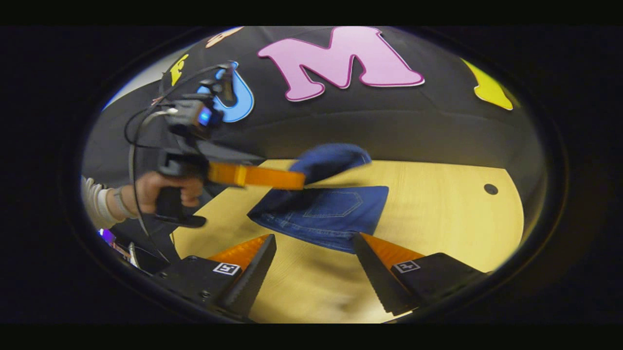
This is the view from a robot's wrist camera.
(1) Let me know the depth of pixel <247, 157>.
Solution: Roughly 0.78m.
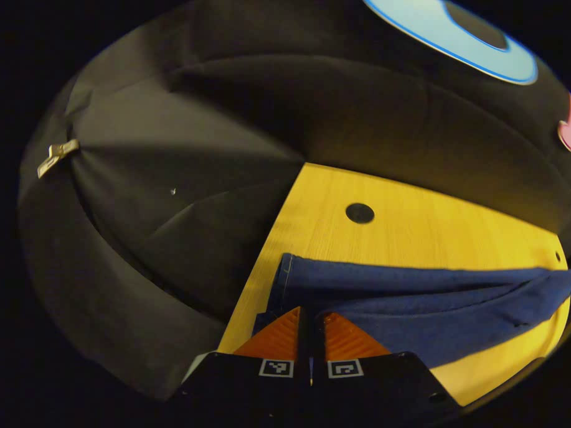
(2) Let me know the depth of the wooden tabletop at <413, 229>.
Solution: Roughly 0.30m.
